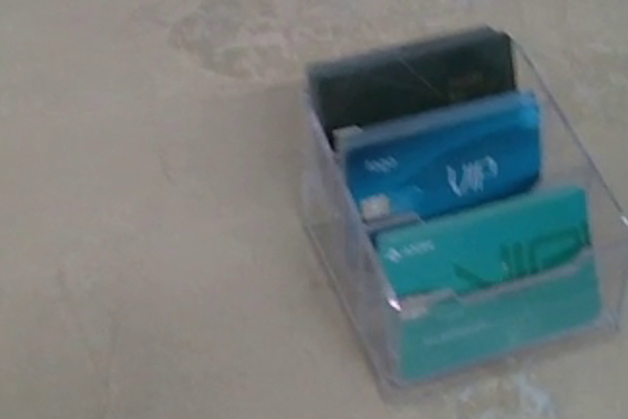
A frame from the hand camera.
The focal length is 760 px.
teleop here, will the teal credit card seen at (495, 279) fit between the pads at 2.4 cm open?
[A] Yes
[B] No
B
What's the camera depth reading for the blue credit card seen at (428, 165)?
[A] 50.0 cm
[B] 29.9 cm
B
